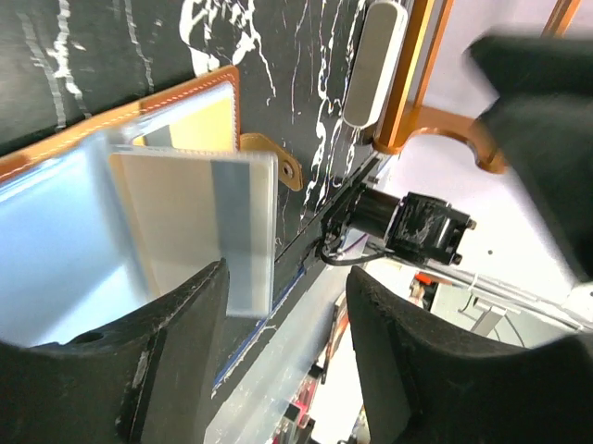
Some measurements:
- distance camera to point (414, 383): 66 mm
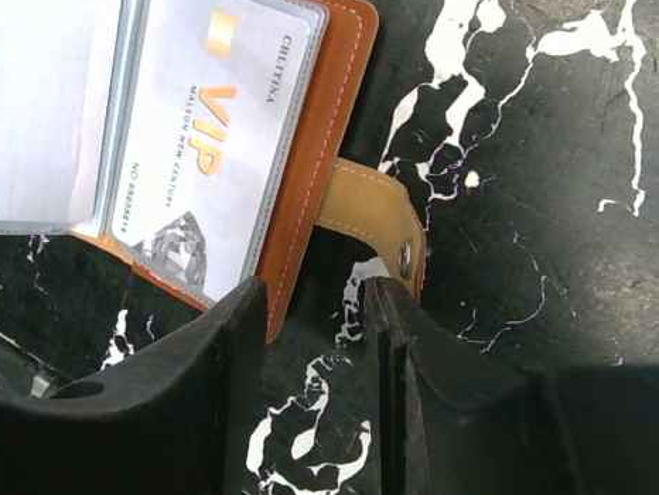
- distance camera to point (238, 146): 157 mm
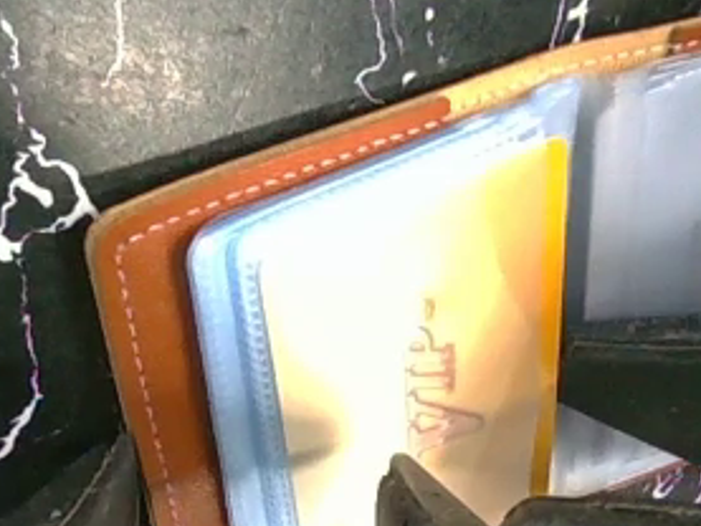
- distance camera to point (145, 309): 132 mm
